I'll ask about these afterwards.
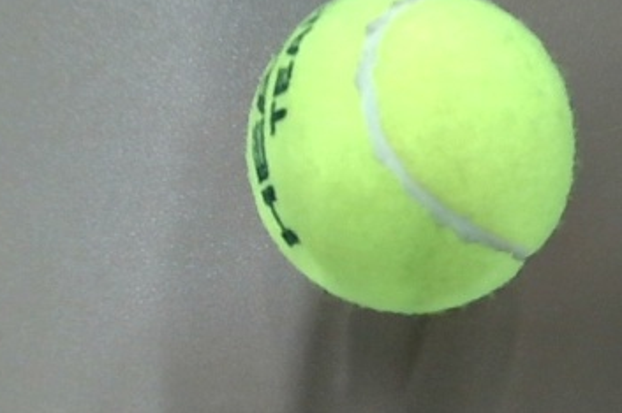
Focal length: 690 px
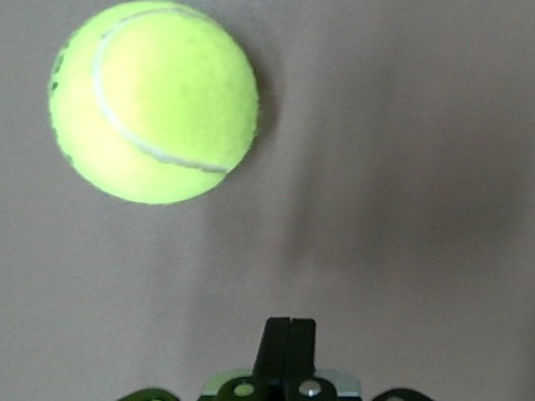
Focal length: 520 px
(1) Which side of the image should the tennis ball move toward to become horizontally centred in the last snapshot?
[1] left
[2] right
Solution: 2
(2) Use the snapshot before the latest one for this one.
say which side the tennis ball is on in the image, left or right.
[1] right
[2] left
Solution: 1
